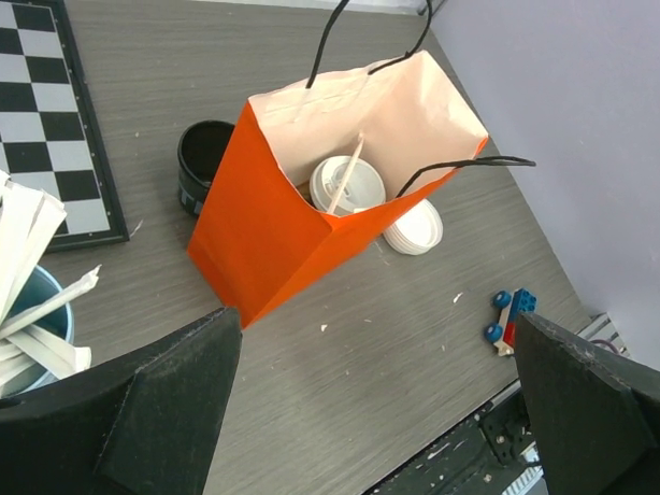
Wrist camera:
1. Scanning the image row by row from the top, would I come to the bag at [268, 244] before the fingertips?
Yes
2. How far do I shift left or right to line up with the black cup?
192 millimetres left
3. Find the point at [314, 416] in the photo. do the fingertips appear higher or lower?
Higher
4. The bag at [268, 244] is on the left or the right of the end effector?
Left
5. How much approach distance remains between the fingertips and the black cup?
344 millimetres
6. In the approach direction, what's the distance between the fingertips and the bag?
184 millimetres
